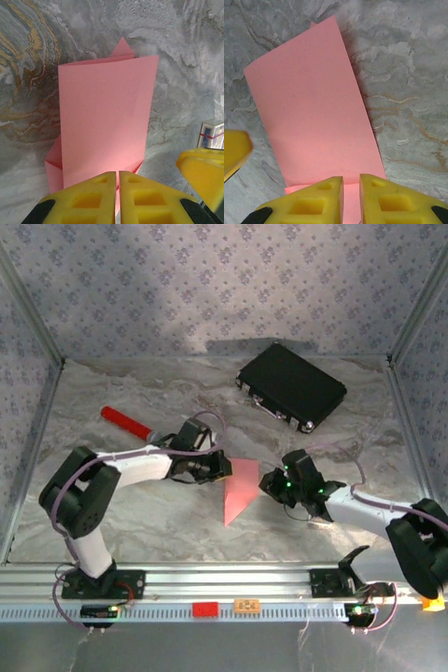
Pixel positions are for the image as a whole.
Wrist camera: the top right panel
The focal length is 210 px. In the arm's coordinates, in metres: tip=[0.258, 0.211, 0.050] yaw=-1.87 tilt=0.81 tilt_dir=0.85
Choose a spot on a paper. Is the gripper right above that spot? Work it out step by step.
Paper: at (311, 118)
Spot straight below the gripper: (393, 161)
Gap right in the picture ≈ -0.065 m
Gap up in the picture ≈ 0.020 m
Picture right, in the arm's axes = (cos(yaw), sin(yaw)) = (cos(-1.87), sin(-1.87)) = (-0.295, -0.956)
Picture up, in the arm's axes = (-sin(yaw), cos(yaw)) = (0.956, -0.295)
Move = gap right × picture right + gap up × picture up = -0.065 × (-0.295, -0.956) + 0.020 × (0.956, -0.295) = (0.038, 0.056) m
New position = tip + move = (0.258, 0.211) + (0.038, 0.056) = (0.296, 0.267) m
Length of the move = √(0.038² + 0.056²) = 0.068 m
Lined up (within 0.02 m)? 0.068 ≥ 0.02, so no
